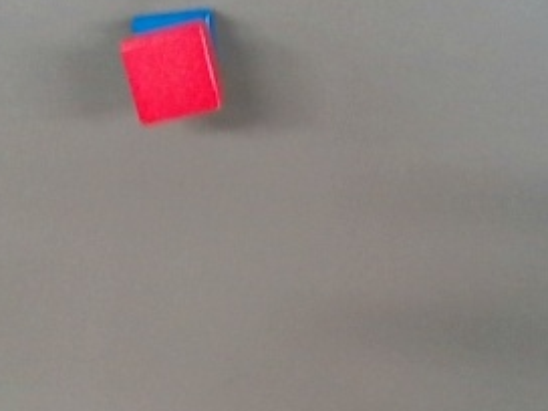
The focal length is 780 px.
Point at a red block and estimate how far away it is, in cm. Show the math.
Pixel: (172, 71)
Edges: (129, 84), (215, 63)
Size in pixels = sqrt((215 - 129)^2 + (84 - 63)^2) = 89 px
Real size ≈ 5.1 cm
Depth = focal length * real size / size in pixels = 780 * 5.1 / 89 = 44.7 cm
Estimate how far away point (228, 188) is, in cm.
56.6
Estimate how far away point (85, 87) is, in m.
0.546
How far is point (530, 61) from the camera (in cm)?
52.6
